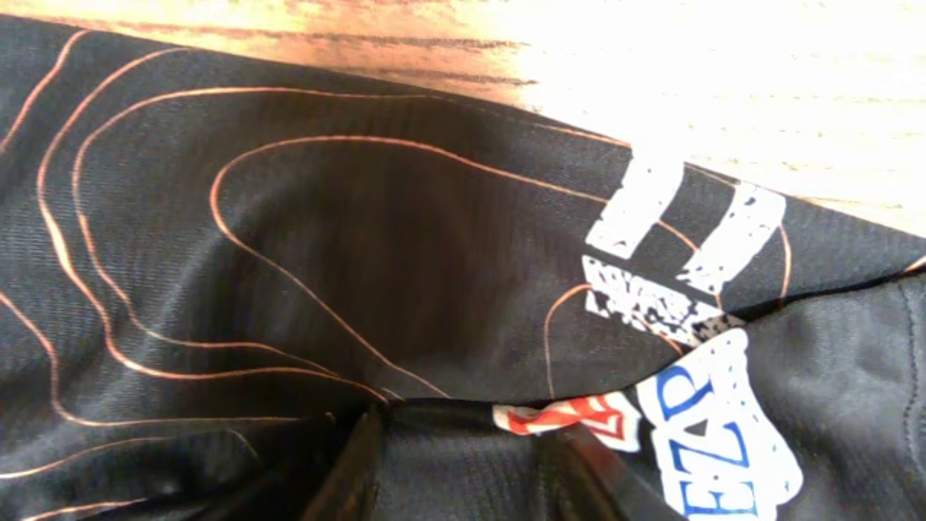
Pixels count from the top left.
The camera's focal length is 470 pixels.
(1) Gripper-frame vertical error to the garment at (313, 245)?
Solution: 3.5 cm up.
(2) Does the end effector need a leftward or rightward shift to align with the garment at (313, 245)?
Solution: Left.
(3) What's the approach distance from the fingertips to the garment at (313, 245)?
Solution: 1.3 cm.
